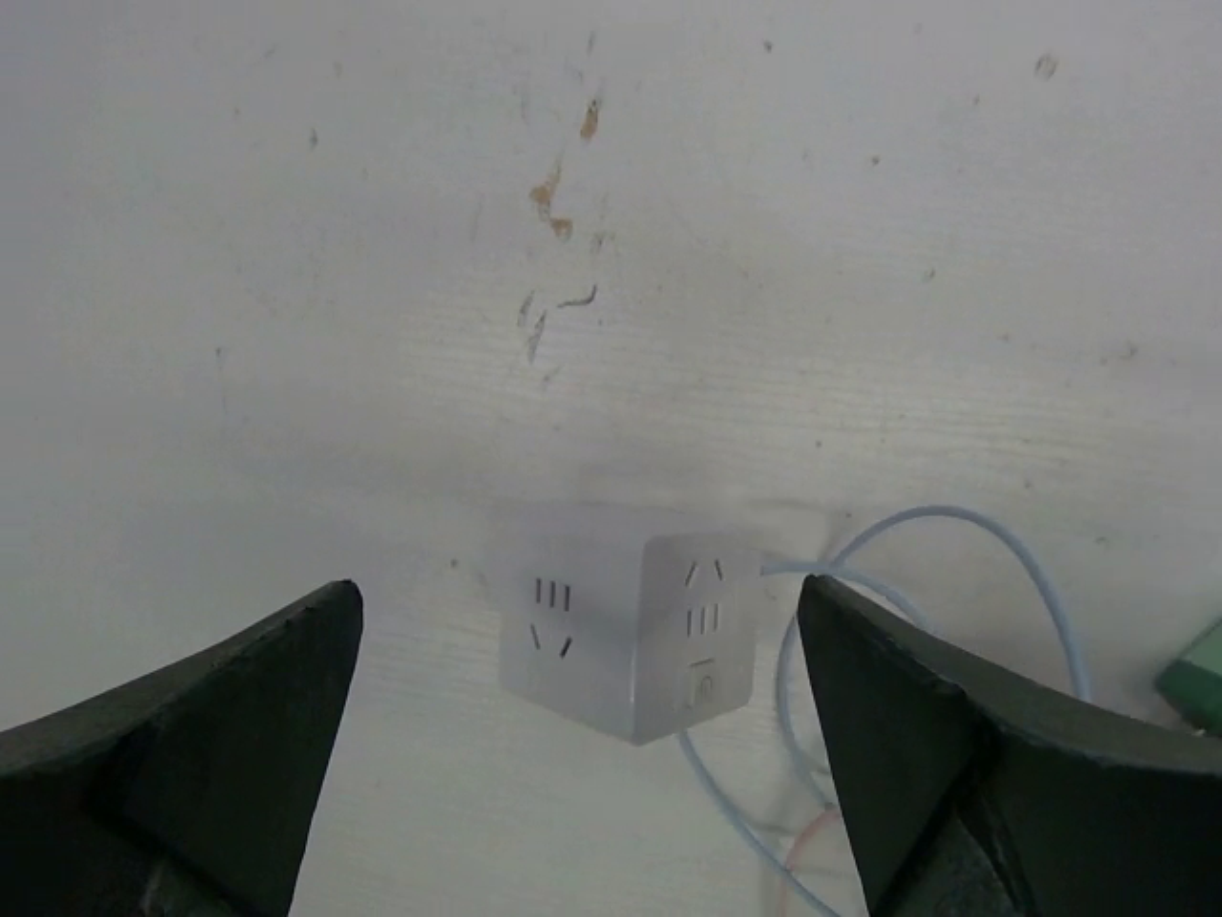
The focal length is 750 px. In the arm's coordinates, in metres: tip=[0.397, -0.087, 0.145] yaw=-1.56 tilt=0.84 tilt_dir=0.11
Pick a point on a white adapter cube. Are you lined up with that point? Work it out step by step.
White adapter cube: pixel (625, 602)
Going straight down, the gripper lands at: (617, 546)
Offset right in the picture ≈ 0.003 m
Offset up in the picture ≈ -0.016 m
Picture right, in the arm's axes = (cos(yaw), sin(yaw)) = (cos(-1.56), sin(-1.56)) = (0.011, -1.000)
Picture up, in the arm's axes = (-sin(yaw), cos(yaw)) = (1.000, 0.011)
Move = offset right × picture right + offset up × picture up = 0.003 × (0.011, -1.000) + (-0.016) × (1.000, 0.011) = (-0.016, -0.003) m
Target = tip + move = (0.397, -0.087) + (-0.016, -0.003) = (0.381, -0.090) m
Distance to move = √((-0.016)² + (-0.003)²) = 0.016 m
Lined up (within 0.02 m)? 0.016 < 0.02, so yes
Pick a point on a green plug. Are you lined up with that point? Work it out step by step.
Green plug: pixel (1190, 682)
Going straight down, the gripper lands at: (617, 546)
Offset right in the picture ≈ 0.190 m
Offset up in the picture ≈ -0.048 m
Picture right, in the arm's axes = (cos(yaw), sin(yaw)) = (cos(-1.56), sin(-1.56)) = (0.011, -1.000)
Picture up, in the arm's axes = (-sin(yaw), cos(yaw)) = (1.000, 0.011)
Move = offset right × picture right + offset up × picture up = 0.190 × (0.011, -1.000) + (-0.048) × (1.000, 0.011) = (-0.046, -0.191) m
Target = tip + move = (0.397, -0.087) + (-0.046, -0.191) = (0.351, -0.278) m
Distance to move = √((-0.046)² + (-0.191)²) = 0.196 m
Lined up (within 0.02 m)? 0.196 ≥ 0.02, so no
